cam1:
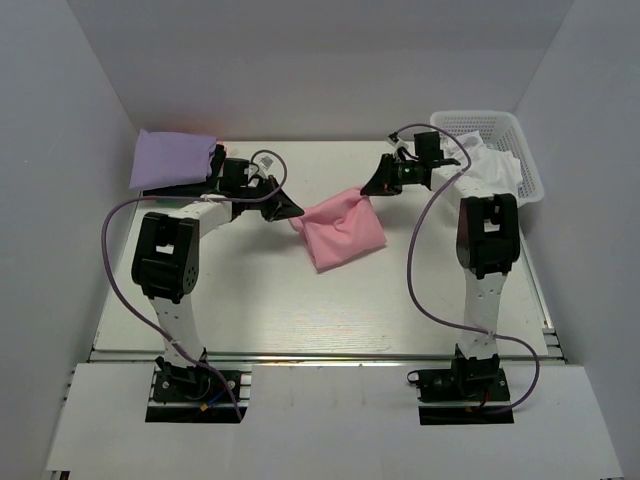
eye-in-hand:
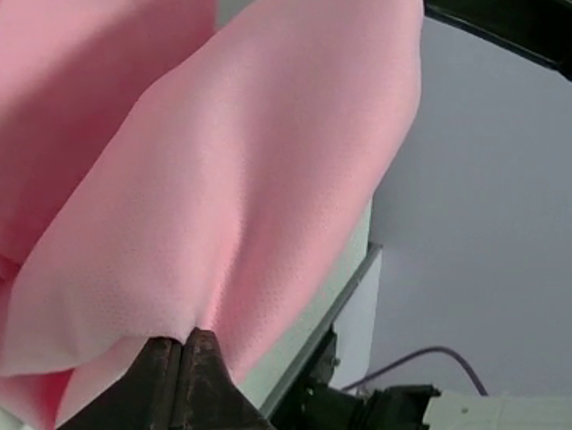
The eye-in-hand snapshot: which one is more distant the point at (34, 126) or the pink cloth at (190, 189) point at (34, 126)
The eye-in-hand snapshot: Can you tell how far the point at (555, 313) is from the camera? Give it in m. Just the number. 0.827
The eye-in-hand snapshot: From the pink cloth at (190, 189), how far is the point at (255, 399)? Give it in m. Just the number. 0.424
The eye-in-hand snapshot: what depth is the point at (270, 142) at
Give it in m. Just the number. 0.174
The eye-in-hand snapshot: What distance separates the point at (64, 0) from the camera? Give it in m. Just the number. 0.227
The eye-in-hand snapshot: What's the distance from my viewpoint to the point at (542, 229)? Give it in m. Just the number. 0.784
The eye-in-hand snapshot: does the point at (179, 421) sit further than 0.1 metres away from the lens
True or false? false
